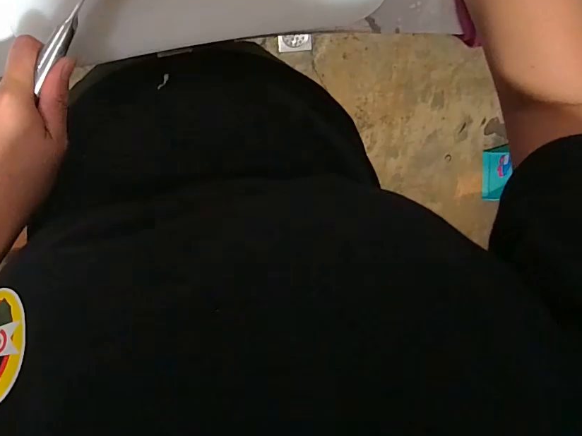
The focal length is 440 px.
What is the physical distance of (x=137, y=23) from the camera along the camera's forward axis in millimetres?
255

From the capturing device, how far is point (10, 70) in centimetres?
20.6

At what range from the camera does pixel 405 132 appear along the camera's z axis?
1.449 meters

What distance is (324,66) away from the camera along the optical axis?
1.234m

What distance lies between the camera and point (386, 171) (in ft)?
4.992

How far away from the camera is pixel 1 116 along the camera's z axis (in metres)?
0.201
